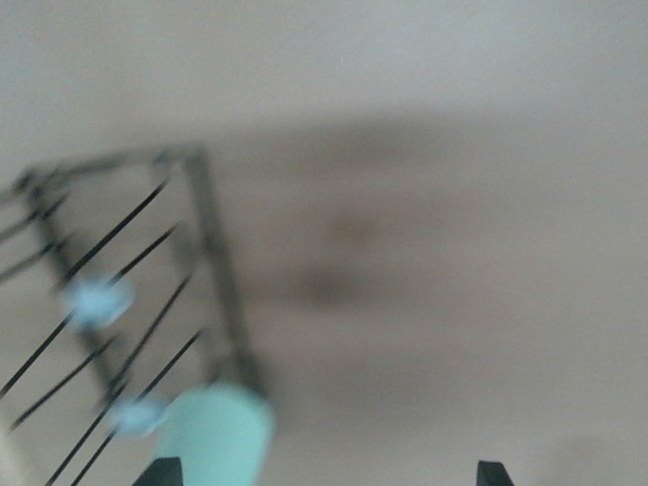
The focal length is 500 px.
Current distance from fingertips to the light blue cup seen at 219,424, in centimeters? 20.4 cm
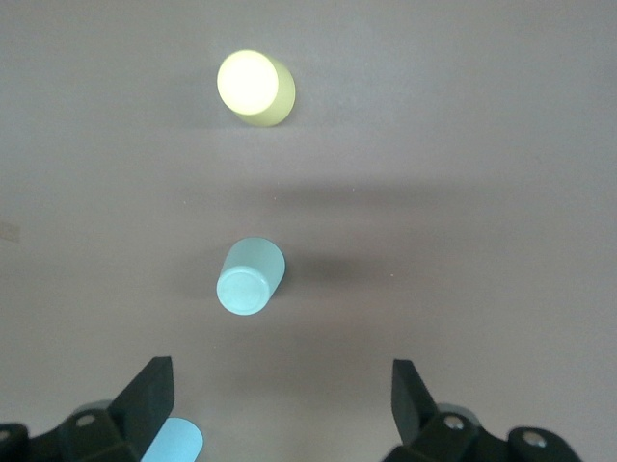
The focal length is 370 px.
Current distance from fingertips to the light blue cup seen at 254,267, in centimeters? 23.6 cm
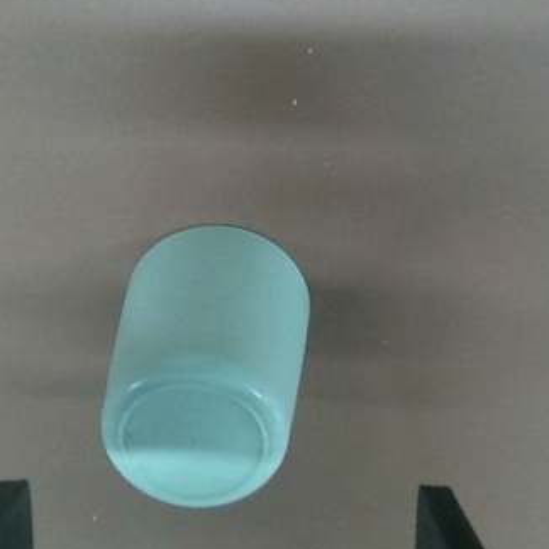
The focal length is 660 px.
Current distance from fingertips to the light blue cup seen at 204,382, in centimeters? 3.5 cm
